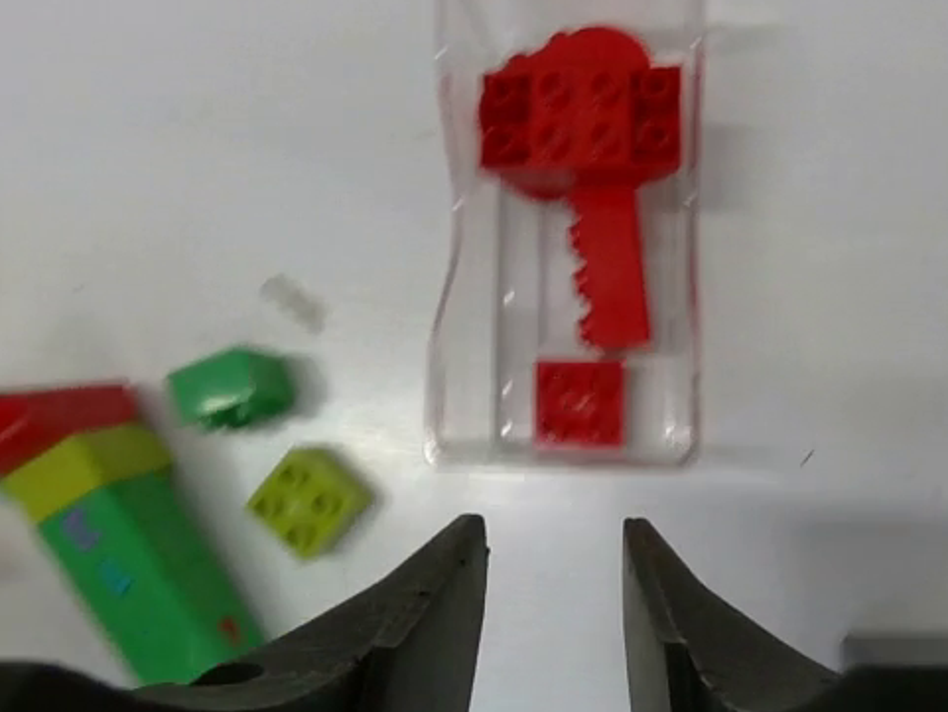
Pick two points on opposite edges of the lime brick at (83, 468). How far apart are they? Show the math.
Physical size: about 2.0 cm
Endpoints: (70, 436), (93, 491)
Size in pixels = sqrt((93 - 70)^2 + (491 - 436)^2) = 60 px
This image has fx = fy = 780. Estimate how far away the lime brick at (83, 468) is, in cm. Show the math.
Distance = focal length * physical size / size in pixels = 780 * 2.0 / 60 = 26.0 cm
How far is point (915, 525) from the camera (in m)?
0.275
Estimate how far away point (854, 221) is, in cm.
27.9
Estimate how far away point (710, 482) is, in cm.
28.4
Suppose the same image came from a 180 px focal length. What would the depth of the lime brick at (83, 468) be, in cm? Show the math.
Distance = focal length * physical size / size in pixels = 180 * 2.0 / 60 = 6.0 cm
